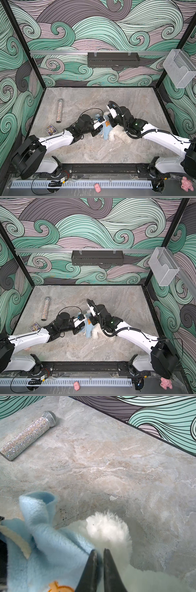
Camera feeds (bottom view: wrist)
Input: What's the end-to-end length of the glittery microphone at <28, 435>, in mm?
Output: 226 mm
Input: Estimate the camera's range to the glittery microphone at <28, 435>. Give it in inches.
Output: 14.5 in
